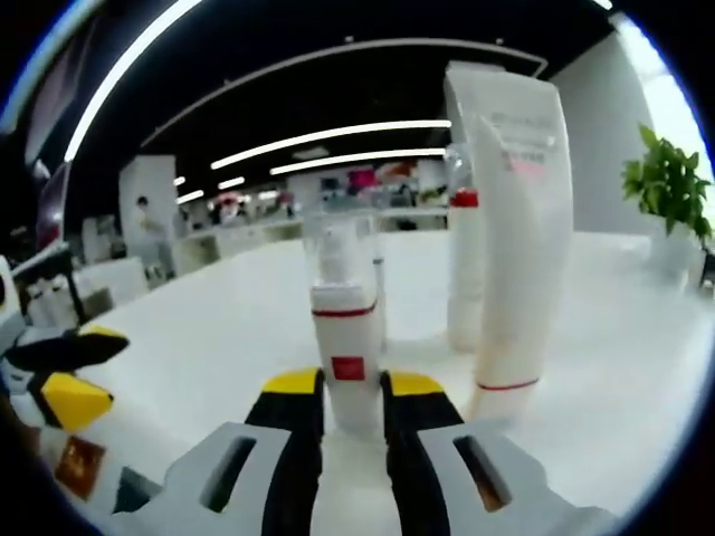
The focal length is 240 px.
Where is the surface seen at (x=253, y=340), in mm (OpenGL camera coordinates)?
(-112, -81, -235)

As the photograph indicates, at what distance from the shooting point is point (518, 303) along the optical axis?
83 millimetres

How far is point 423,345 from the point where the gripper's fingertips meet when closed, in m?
0.093

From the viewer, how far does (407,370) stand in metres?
0.174

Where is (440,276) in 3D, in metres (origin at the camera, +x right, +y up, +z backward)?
(0.144, -0.016, -0.383)

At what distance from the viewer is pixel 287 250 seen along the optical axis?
0.769 m

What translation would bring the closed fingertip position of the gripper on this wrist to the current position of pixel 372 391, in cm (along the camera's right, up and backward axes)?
(-0.3, -0.8, 2.0)

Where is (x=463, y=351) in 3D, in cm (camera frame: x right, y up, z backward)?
(9.4, -7.4, -18.3)

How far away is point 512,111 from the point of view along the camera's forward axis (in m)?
0.066

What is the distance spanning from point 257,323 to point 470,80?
30.8cm

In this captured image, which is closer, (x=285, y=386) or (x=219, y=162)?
(x=285, y=386)

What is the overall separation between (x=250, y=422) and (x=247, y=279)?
0.459 metres

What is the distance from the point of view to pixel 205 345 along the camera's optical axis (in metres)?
0.222

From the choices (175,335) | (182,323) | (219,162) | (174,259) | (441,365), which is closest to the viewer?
(441,365)

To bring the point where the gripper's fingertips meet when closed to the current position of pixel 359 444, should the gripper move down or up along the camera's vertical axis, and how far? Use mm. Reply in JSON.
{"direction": "down", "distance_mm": 48}

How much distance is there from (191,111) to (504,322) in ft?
13.324

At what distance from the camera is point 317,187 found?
187.91 inches

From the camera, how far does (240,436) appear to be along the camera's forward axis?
5.1 centimetres

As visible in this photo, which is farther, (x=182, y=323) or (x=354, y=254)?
(x=182, y=323)

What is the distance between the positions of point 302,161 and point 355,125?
1308 millimetres

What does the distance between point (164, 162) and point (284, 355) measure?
4.704 metres

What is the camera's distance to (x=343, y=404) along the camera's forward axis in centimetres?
11.3

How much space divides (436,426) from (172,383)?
0.225 metres

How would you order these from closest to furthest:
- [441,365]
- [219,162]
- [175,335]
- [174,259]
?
[441,365] → [175,335] → [174,259] → [219,162]

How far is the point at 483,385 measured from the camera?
0.332 ft

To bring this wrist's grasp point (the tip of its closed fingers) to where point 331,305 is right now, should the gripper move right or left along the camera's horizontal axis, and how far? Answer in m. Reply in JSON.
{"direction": "left", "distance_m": 0.021}

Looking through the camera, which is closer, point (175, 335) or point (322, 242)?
point (322, 242)
